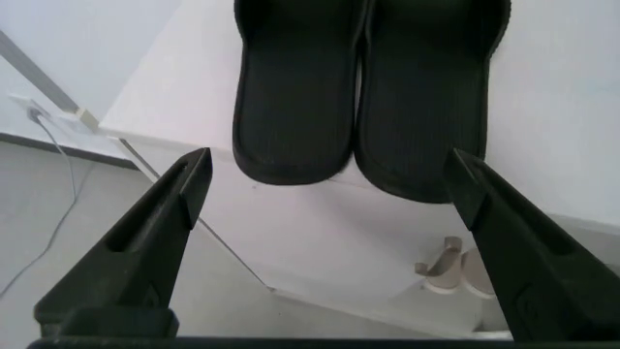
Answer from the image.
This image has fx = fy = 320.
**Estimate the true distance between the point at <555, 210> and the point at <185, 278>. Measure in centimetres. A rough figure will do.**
109 cm.

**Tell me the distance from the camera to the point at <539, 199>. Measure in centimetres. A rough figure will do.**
23 cm.

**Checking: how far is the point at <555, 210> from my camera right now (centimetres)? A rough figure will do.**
22 cm.

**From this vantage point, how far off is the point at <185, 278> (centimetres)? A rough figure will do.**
108 cm.

